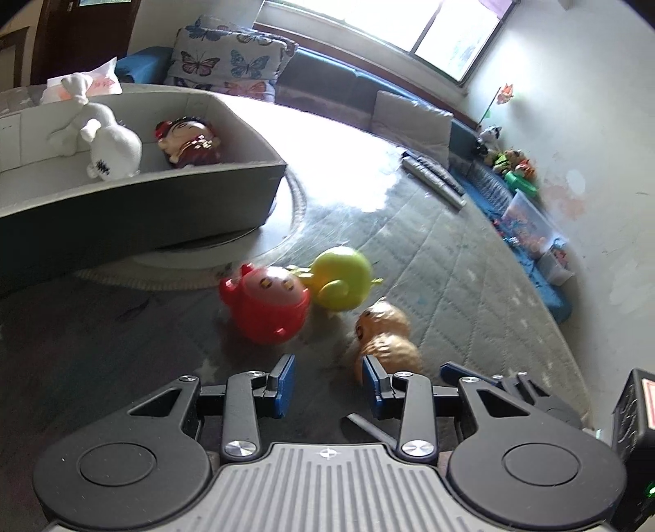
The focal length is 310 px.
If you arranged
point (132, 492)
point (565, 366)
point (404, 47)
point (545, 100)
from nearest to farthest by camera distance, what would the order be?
point (132, 492)
point (565, 366)
point (545, 100)
point (404, 47)

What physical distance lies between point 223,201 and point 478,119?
114.68 inches

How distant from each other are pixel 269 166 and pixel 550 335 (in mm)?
484

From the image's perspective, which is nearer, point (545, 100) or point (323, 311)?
point (323, 311)

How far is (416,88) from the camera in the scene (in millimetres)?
2077

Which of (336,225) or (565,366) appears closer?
(336,225)

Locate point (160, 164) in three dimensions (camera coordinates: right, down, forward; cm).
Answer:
(-17.9, -13.2, 27.3)

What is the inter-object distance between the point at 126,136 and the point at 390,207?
0.343m

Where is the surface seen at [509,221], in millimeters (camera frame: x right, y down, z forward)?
(1155, -431, 1689)

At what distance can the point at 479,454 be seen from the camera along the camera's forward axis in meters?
0.056

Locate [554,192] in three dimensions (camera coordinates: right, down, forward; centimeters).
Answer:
(158.6, -67.7, 166.2)

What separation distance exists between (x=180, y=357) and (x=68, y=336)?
0.260 ft

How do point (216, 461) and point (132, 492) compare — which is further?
point (216, 461)

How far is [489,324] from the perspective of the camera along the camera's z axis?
33.6cm

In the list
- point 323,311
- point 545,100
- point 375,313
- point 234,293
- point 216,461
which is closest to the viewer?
point 216,461

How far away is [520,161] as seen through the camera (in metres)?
1.867

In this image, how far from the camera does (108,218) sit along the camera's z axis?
156mm

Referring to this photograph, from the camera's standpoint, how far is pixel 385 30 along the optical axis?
1.979 metres

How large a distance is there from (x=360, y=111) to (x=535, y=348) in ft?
6.158

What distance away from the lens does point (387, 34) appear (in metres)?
2.017

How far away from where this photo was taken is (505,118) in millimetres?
1994

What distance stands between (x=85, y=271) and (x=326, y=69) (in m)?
1.895

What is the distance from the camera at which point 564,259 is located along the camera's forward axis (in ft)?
4.938
